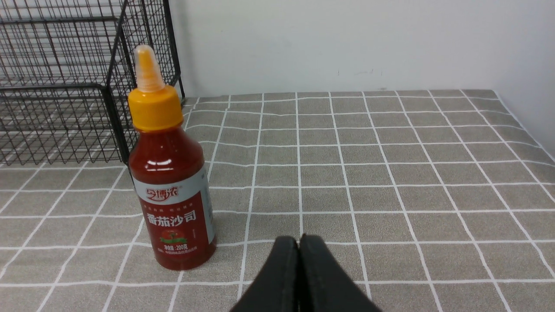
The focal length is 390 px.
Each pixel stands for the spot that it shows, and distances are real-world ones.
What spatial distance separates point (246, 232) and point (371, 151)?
0.191m

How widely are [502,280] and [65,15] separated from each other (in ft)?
1.926

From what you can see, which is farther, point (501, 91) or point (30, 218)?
point (501, 91)

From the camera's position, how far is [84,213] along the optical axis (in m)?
0.381

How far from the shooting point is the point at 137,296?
0.994ft

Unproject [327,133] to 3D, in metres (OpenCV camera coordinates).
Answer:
(0.053, -0.038, 0.501)

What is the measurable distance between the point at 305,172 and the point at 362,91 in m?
0.220

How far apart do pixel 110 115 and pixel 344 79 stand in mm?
352

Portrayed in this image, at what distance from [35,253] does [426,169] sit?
1.276ft

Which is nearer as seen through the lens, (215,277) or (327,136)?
(215,277)

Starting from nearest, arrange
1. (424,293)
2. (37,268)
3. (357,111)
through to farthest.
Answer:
(424,293) < (37,268) < (357,111)

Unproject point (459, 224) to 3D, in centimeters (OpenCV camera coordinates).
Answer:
(16.0, 5.6, 36.4)

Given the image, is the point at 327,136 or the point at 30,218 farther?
the point at 327,136

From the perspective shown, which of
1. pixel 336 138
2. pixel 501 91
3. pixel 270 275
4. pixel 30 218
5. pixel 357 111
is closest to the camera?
pixel 270 275

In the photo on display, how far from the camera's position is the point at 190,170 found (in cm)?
28.0

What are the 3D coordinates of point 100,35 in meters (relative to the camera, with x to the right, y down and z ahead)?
(-0.252, -0.174, 0.539)

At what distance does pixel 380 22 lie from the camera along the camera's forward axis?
534 mm

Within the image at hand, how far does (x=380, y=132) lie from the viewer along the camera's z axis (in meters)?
0.499

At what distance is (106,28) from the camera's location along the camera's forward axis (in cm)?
53.1

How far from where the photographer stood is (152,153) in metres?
0.270

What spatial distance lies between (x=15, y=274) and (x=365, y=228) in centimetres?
29.8

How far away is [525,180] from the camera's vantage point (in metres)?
0.414

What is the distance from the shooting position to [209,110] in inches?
21.82
